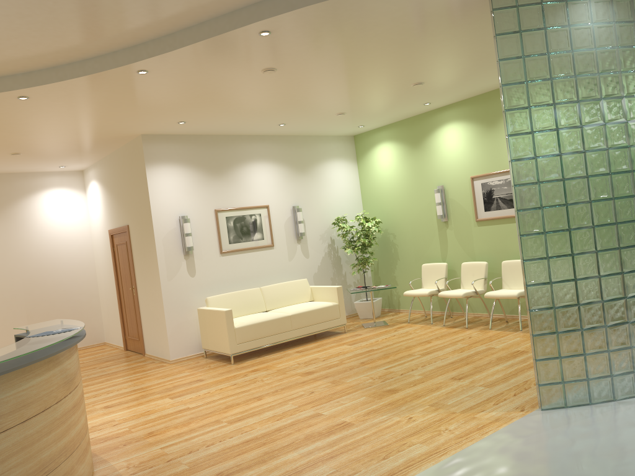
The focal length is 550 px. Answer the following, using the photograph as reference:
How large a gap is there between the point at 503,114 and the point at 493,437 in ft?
8.10

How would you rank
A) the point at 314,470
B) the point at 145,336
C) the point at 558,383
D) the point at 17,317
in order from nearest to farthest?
1. the point at 314,470
2. the point at 558,383
3. the point at 145,336
4. the point at 17,317

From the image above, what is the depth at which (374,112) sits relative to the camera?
8.49 m

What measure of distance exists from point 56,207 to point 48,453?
763cm

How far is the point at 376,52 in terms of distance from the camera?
5.53m

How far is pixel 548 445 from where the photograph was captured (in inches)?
147

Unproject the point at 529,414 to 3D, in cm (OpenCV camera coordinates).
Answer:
(167, 139, 431)

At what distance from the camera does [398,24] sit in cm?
482

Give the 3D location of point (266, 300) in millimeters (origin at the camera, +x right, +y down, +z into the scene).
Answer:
(-787, 971, 8565)

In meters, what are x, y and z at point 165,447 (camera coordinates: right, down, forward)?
(-1.27, 1.76, 4.62)

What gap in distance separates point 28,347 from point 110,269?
6560 millimetres

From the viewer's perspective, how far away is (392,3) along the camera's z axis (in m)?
4.34

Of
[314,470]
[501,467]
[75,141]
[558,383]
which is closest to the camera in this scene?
[501,467]

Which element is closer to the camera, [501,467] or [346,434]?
[501,467]

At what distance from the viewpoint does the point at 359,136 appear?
10.3m

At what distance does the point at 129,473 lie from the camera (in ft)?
13.6

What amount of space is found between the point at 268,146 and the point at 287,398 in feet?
16.0

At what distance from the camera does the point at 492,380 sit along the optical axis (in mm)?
5310

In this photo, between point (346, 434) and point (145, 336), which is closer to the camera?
point (346, 434)

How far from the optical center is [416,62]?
6055mm

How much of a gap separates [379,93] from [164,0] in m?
3.73

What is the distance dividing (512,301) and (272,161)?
14.5 feet

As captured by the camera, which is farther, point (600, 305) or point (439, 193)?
point (439, 193)
